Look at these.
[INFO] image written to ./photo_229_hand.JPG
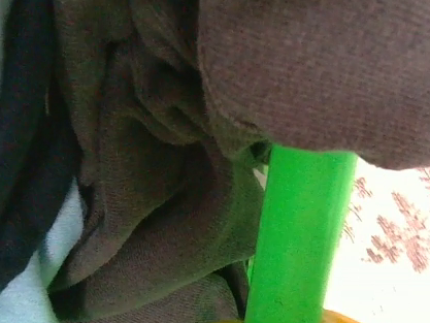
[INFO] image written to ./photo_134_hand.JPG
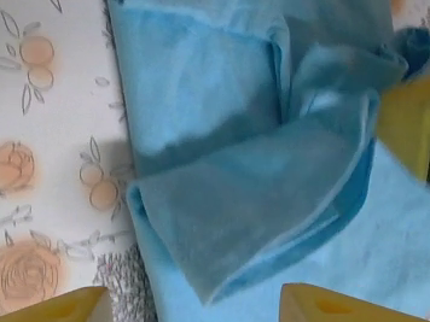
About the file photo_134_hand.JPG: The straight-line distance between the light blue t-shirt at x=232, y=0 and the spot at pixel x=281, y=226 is 106mm.
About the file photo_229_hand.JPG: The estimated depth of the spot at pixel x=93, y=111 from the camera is 88mm.
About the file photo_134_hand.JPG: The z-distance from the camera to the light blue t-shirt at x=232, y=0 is 215mm.
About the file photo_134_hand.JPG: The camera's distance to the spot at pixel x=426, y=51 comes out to 259mm.
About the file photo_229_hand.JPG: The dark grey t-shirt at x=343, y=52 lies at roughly 56mm from the camera.
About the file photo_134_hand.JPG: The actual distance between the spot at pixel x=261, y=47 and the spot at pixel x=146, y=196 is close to 100mm.
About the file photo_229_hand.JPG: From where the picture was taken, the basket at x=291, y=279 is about 71mm away.
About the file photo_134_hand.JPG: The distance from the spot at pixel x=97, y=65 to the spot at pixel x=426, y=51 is 180mm.
